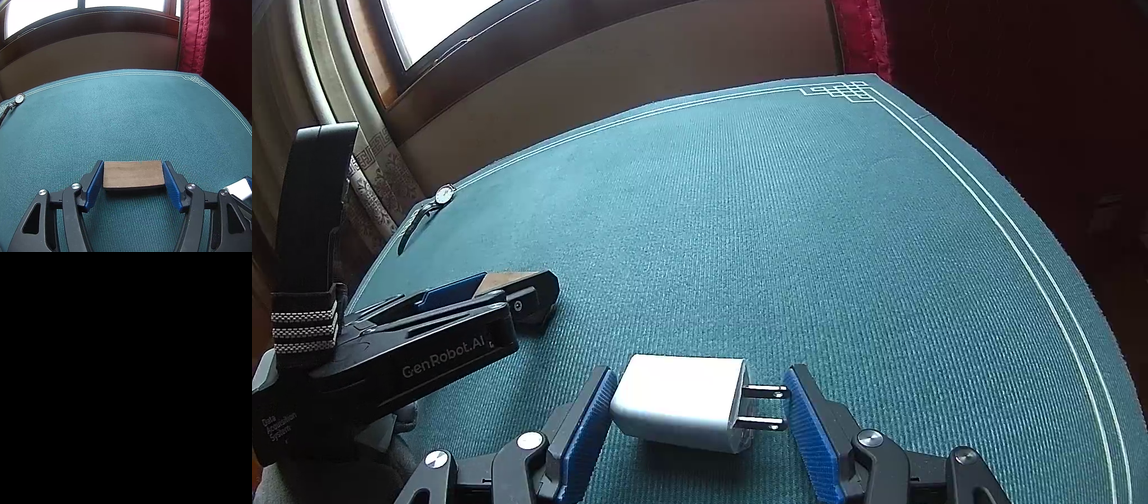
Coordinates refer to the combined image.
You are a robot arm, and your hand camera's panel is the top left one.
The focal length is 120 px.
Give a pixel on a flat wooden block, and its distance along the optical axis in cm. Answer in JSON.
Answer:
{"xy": [133, 175], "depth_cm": 10.5}

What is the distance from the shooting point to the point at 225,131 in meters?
0.170

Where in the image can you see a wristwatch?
(14,103)

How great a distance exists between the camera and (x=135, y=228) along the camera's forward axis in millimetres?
81

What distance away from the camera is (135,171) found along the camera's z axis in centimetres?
10.8

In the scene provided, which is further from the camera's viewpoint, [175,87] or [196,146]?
[175,87]

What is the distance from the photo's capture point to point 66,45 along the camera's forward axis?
15.55 inches

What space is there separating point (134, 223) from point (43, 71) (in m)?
0.648

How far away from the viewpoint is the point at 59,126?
16.8cm

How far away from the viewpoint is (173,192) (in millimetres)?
76

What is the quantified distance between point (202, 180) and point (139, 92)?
191mm

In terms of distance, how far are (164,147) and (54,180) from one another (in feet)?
0.471

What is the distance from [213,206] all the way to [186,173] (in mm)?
68

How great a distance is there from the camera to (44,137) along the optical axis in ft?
0.502

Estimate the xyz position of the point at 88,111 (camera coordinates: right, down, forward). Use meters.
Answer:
(-0.062, -0.025, 0.191)

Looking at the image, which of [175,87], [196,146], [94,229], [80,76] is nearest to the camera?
[94,229]

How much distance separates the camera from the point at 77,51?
0.430m

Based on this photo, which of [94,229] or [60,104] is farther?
[60,104]

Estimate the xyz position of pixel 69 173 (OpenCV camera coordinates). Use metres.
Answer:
(-0.066, 0.054, 0.119)
